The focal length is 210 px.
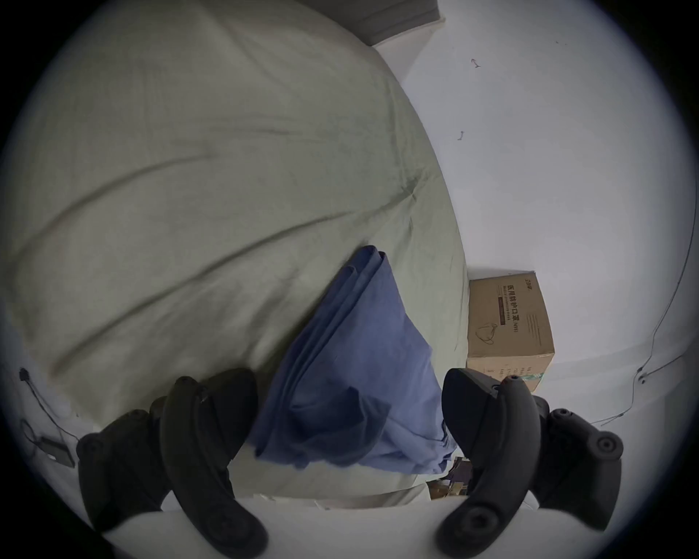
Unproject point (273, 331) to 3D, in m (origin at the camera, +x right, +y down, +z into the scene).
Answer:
(-0.039, 0.026, 0.099)

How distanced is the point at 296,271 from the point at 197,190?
67mm

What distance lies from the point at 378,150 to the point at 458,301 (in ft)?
1.958

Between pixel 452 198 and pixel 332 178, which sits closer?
pixel 332 178

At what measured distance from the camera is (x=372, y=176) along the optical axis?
8.31 inches

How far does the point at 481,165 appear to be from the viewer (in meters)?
0.789

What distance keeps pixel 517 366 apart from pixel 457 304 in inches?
26.85

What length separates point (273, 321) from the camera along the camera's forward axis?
0.326 ft

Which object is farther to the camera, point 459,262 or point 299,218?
point 459,262

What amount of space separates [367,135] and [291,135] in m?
0.147

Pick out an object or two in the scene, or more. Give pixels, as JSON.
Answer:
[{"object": "shirt", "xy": [351, 359]}]

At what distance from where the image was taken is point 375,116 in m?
0.257

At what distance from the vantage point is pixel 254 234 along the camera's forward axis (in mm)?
93

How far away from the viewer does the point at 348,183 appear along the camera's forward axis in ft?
0.553

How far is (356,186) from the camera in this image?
0.179 meters

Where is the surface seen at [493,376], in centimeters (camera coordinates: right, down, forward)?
(83.4, 56.0, 93.2)

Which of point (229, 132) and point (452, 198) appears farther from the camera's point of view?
point (452, 198)

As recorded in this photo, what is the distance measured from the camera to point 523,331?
82.8cm
